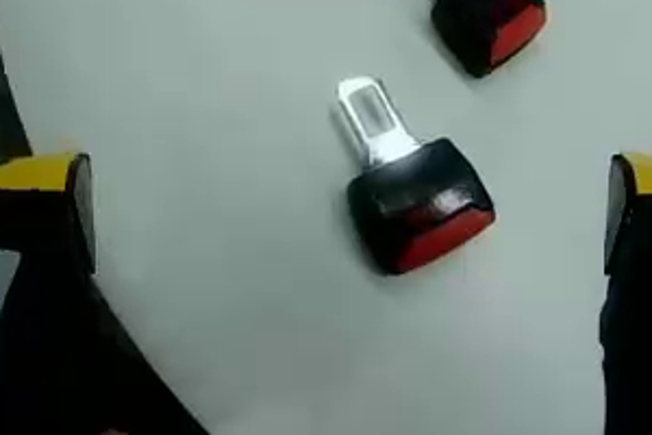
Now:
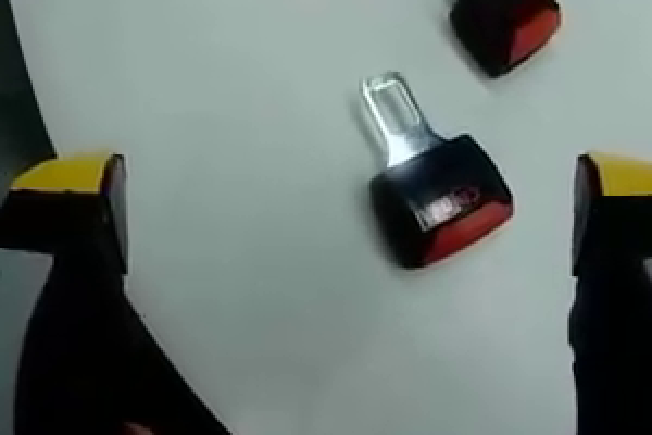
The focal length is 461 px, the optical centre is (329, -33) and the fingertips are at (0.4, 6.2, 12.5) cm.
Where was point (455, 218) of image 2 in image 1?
[433, 225]
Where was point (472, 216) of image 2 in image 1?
[451, 223]
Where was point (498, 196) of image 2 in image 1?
[478, 203]
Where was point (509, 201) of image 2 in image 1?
[489, 207]
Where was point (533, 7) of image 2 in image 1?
[517, 4]
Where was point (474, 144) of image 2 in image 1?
[453, 148]
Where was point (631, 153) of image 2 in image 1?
out of view
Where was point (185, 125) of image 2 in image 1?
[161, 128]
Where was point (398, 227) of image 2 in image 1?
[375, 234]
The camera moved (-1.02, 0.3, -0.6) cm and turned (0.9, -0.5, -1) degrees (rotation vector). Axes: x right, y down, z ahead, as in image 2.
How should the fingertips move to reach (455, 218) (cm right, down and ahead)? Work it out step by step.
Same point in image 1: (433, 225)
Lens distortion: too large to triangulate
Depth by eye ≈ 16.2 cm
Right of the camera ≈ 5.1 cm
Down from the camera ≈ 10.2 cm
From the fingertips = (right, down, depth) - fingertips = (5.1, 10.2, 16.2) - (0.4, 6.2, 12.5) = (4.7, 4.0, 3.7) cm
Between the fingers? no
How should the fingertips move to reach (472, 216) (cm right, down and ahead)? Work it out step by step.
Same point in image 1: (451, 223)
Lens distortion: too large to triangulate
Depth by eye ≈ 16.3 cm
Right of the camera ≈ 5.9 cm
Down from the camera ≈ 10.2 cm
From the fingertips = (right, down, depth) - fingertips = (5.9, 10.2, 16.3) - (0.4, 6.2, 12.5) = (5.5, 4.0, 3.8) cm
Between the fingers? no
